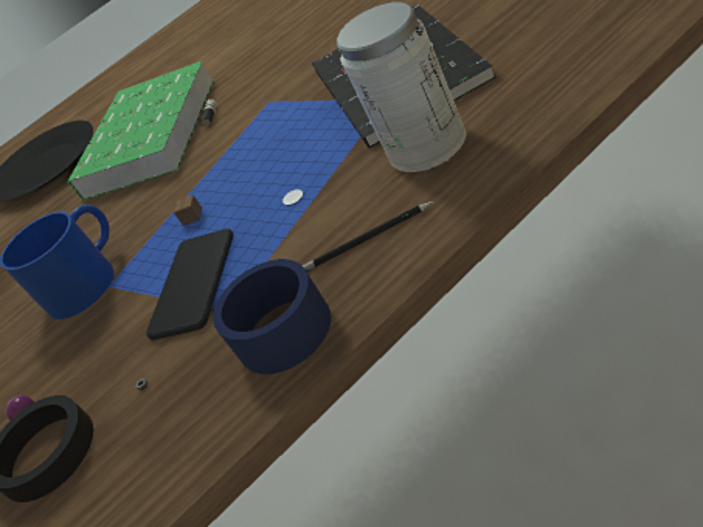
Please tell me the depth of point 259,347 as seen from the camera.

67.4 centimetres.

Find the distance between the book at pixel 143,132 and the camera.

The book at pixel 143,132 sits about 108.2 centimetres away.

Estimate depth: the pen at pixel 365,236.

Roughly 76.9 centimetres from the viewpoint.

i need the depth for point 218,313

The depth is 70.7 centimetres.

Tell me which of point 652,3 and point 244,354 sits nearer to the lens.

Point 244,354 is nearer the lens.

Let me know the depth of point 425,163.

Roughly 80.0 centimetres.

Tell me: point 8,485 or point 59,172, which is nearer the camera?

Point 8,485, it seems.

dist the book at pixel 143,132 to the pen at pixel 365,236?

45.6 centimetres

